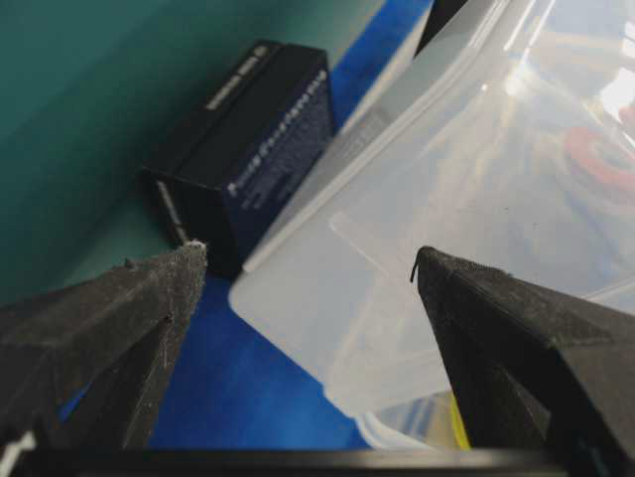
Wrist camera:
Depth-wise, how much farther is point column 167, row 250 than the dark box @ column 252, row 140? No need to be exact. Reply in plain English. Write "skip" for anything that's not in the picture.
Around 6 centimetres deeper.

